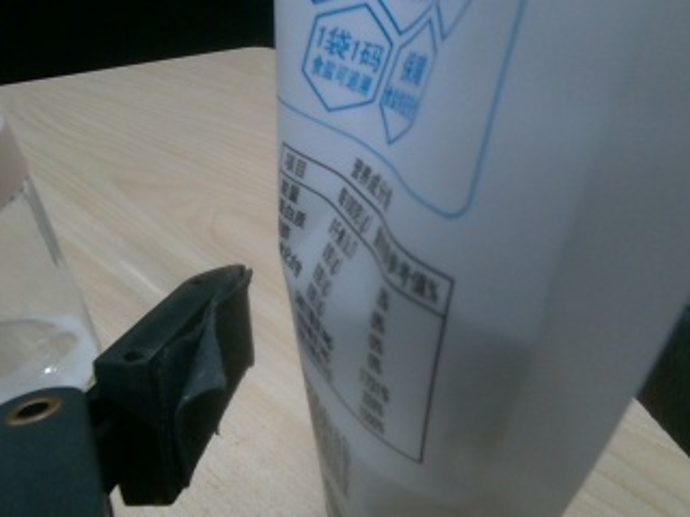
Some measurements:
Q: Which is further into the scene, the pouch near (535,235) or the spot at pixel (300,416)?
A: the spot at pixel (300,416)
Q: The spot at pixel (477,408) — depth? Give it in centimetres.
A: about 4.8 cm
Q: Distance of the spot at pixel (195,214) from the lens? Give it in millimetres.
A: about 284 mm
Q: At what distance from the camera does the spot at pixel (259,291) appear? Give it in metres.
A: about 0.223 m
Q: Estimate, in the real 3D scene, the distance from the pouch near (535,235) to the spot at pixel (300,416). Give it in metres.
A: about 0.144 m
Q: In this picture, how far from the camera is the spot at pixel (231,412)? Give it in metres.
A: about 0.169 m
